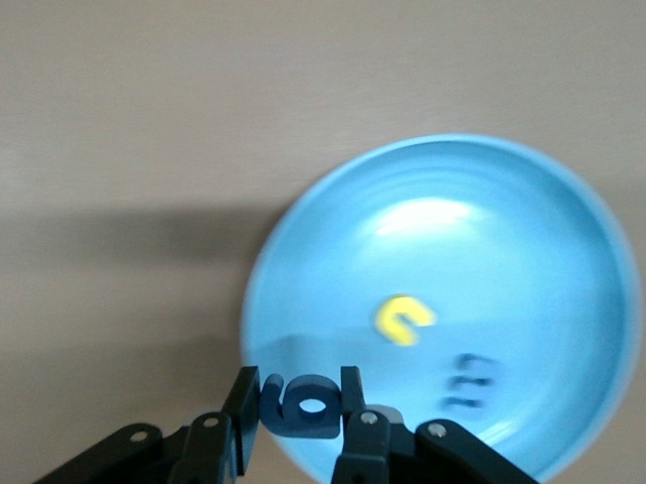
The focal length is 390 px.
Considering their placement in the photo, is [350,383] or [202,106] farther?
[202,106]

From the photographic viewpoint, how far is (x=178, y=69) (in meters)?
0.192

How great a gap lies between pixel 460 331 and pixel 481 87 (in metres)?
0.129

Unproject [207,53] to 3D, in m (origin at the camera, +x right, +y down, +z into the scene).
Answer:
(-0.058, -0.094, 0.191)

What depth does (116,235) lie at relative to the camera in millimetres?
201

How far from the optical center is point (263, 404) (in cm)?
14.3

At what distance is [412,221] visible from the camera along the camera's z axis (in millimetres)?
203

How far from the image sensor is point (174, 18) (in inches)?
7.42

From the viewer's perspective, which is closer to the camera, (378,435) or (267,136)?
(378,435)

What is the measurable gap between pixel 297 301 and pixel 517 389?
0.133m

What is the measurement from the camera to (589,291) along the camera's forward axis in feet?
0.672

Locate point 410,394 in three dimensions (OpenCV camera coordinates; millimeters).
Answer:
(47, 84, 215)

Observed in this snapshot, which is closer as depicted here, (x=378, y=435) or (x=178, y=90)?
(x=378, y=435)

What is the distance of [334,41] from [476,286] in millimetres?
147

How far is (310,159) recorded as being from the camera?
0.201 meters

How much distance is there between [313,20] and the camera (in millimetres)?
192

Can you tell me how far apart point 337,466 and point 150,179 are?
0.165 metres
